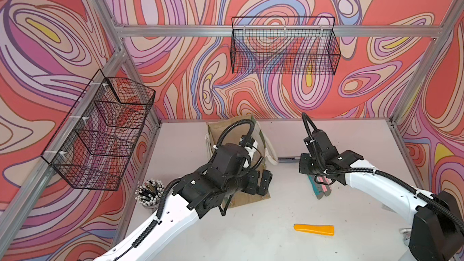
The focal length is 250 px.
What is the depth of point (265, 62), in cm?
104.1
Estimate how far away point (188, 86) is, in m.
1.11
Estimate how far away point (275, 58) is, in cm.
102.0
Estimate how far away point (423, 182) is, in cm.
106.4
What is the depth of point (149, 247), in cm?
42.3
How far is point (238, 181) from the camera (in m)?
0.60
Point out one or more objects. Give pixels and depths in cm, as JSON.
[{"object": "orange utility knife", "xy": [318, 229], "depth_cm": 88.1}]
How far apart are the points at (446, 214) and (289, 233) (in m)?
0.54
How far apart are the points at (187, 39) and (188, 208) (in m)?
0.73
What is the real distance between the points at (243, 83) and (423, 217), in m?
0.86
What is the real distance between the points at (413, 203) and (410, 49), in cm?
76.0
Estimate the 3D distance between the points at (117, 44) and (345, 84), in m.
0.93
